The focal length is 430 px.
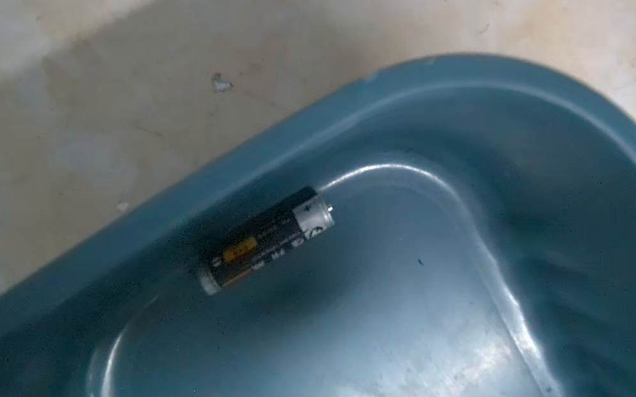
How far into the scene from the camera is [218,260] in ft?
0.428

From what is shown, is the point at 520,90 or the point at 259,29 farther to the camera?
the point at 259,29

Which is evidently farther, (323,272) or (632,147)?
(323,272)

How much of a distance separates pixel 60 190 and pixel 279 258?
6.8 cm

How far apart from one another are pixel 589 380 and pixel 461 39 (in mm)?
114

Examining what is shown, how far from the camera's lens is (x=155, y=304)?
0.445ft

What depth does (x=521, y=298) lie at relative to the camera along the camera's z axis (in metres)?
0.142

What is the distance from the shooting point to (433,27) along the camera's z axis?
13.7 cm

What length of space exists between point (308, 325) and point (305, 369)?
0.044 ft

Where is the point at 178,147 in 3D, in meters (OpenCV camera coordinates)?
(-0.042, -0.015, 0.135)

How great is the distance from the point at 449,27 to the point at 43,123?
12.8 cm

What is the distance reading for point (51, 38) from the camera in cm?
13.1

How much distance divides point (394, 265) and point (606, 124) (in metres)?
0.075

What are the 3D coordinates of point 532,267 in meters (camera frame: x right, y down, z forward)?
(0.069, 0.021, 0.134)

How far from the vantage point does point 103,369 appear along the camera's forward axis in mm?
135

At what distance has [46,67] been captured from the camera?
13.1 cm

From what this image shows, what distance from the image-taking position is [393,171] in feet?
0.448

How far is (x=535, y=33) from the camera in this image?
0.139 meters

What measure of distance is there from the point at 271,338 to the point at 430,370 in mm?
54

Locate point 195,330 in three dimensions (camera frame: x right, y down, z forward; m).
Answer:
(-0.037, 0.038, 0.137)

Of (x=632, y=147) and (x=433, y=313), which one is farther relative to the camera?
(x=433, y=313)
